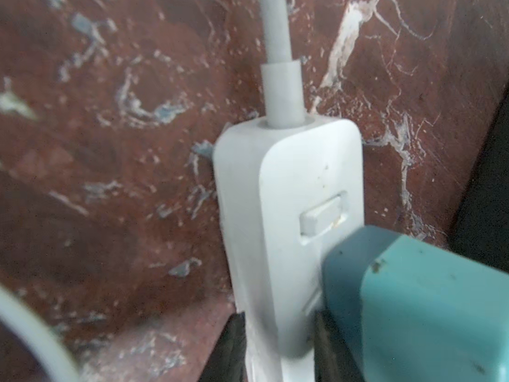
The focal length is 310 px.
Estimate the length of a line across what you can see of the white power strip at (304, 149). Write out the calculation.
Actual size ≈ 4.5 cm
Edges: (212, 151), (362, 148)
Size in the image = √((362 − 212)² + (151 − 148)²) = 150 px
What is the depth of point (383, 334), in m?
0.08
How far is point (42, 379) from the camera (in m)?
0.08
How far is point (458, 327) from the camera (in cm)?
6.7
